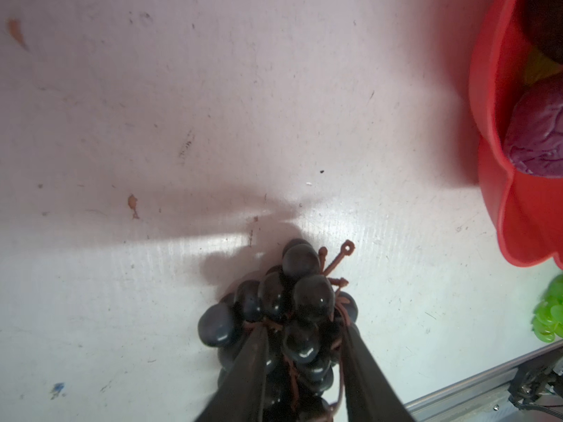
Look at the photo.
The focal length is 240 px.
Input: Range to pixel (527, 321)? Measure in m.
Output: 0.267 metres
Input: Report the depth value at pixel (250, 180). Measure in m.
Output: 0.122 metres
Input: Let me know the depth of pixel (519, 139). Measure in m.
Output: 0.129 metres
